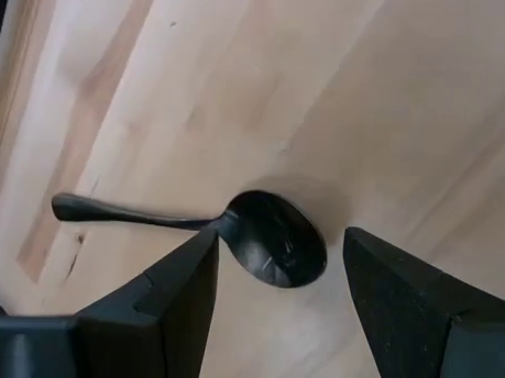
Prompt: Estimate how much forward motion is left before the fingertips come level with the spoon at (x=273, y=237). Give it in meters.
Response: The forward distance from the fingertips along the gripper's pointing direction to the spoon at (x=273, y=237) is 0.028 meters.

